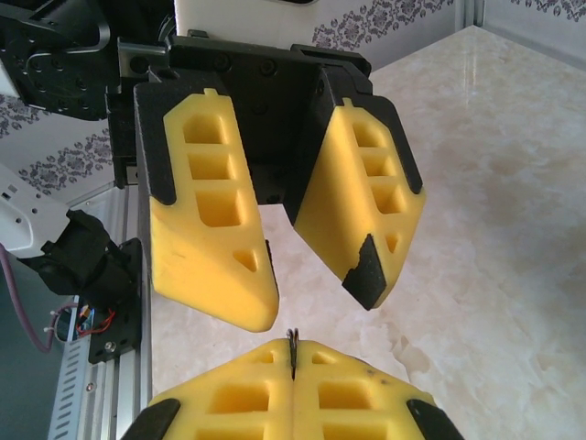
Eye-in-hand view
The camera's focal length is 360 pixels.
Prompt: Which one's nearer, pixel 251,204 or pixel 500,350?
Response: pixel 251,204

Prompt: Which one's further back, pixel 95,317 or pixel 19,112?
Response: pixel 19,112

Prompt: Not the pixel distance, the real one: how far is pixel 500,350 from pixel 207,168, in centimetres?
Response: approximately 34cm

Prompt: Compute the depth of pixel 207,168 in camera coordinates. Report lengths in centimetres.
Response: approximately 10cm

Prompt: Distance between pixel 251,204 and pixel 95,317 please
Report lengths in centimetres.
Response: approximately 50cm

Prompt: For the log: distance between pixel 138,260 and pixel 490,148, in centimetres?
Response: approximately 53cm

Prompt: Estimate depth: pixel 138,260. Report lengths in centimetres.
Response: approximately 55cm

